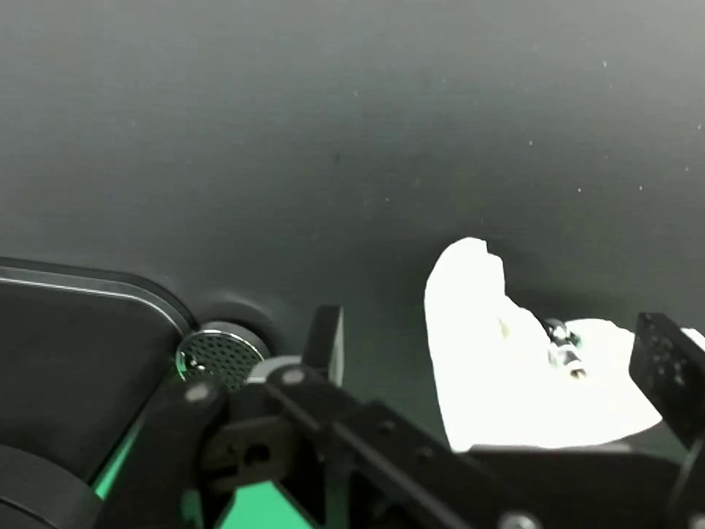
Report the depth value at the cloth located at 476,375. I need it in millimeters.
318
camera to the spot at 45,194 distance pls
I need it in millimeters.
486
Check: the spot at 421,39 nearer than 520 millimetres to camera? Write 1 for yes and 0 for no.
1
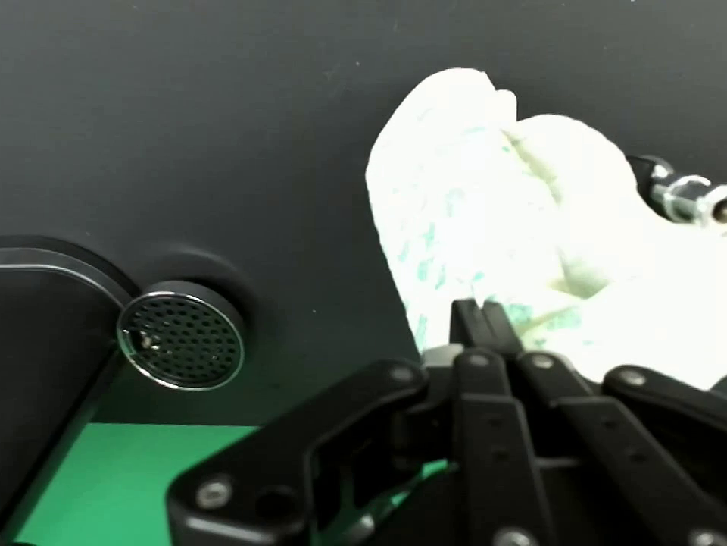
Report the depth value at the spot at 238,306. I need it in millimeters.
418
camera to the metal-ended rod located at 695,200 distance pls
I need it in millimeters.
164
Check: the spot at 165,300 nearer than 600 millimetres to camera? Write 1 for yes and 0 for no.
1
